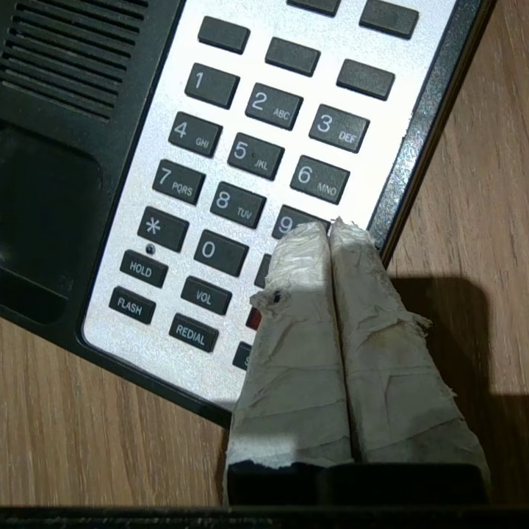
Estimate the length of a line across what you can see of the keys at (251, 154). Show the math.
Physical size ≈ 1.5 cm
Endpoints: (232, 148), (278, 164)
Size in the image = sqrt((278 - 232)^2 + (164 - 148)^2) = 49 px
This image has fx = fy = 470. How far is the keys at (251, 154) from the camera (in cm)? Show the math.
Depth = focal length * physical size / size in the image = 470 * 1.5 / 49 = 14.4 cm
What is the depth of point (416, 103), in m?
0.130
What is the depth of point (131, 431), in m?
0.182
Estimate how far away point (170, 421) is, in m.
0.178
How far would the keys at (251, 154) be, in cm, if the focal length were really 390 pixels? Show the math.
Depth = focal length * physical size / size in the image = 390 * 1.5 / 49 = 11.9 cm
